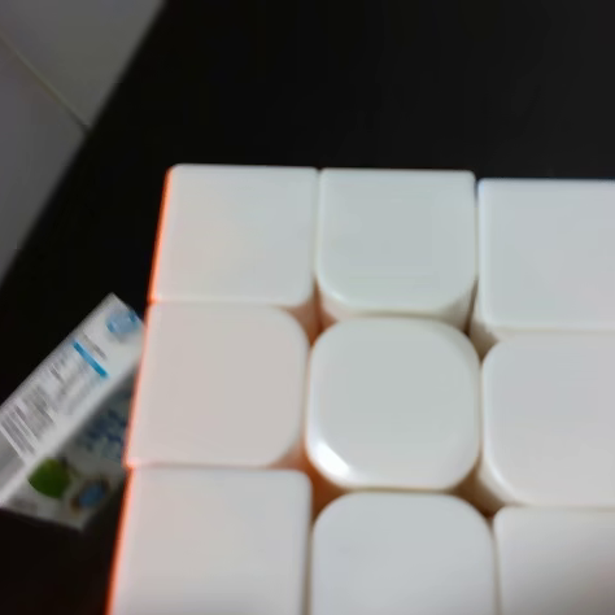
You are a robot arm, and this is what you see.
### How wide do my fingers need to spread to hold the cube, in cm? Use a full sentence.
The estimated width of the cube is 1.8 centimetres.

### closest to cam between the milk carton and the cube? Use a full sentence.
Looking at the milk carton and the cube, the camera sits closer to the cube.

